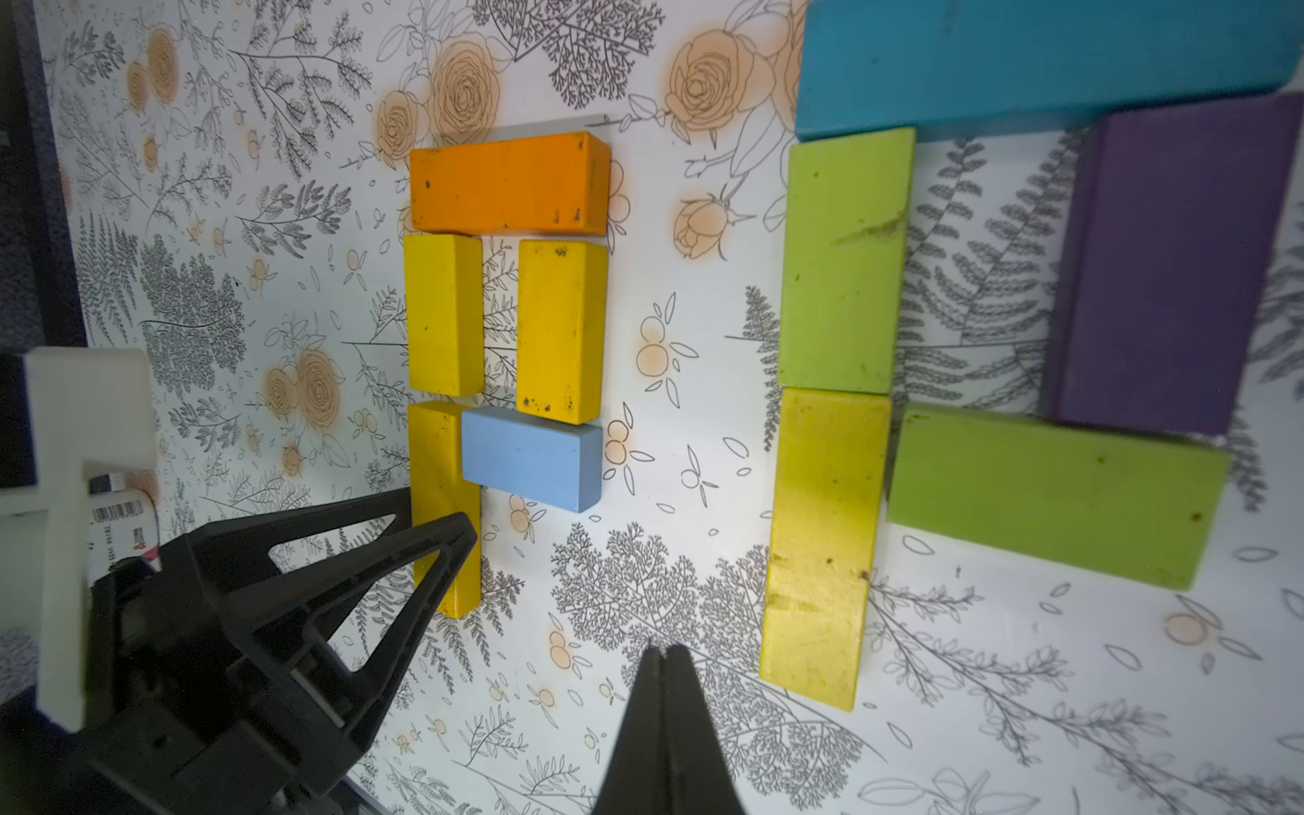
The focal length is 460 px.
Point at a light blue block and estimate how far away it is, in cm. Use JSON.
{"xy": [532, 456], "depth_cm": 17.6}
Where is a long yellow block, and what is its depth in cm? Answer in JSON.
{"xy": [830, 426], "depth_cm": 12.6}
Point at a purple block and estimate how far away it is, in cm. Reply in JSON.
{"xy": [1184, 171], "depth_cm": 9.0}
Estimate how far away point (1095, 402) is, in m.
0.101
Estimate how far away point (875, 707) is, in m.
0.146
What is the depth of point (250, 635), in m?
0.131
